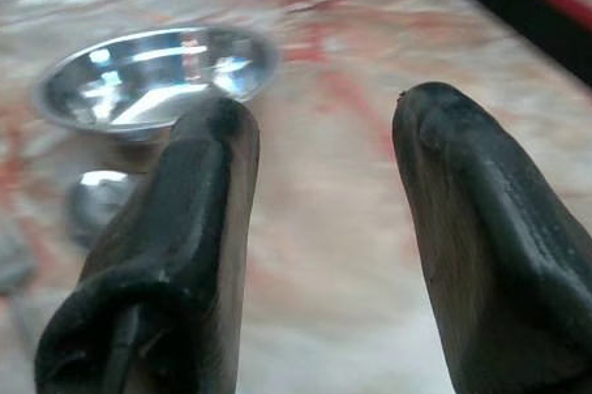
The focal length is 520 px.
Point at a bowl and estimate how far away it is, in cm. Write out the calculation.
Location: (158, 76)
Opposite edges: (50, 117), (267, 44)
Size in the image = √((267 − 50)² + (117 − 44)²) = 229 px
Real size ≈ 15.1 cm
Depth = focal length × real size / size in the image = 520 × 15.1 / 229 = 34.3 cm
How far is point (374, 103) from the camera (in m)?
0.391
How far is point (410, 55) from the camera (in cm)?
47.3
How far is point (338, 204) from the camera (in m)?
0.293
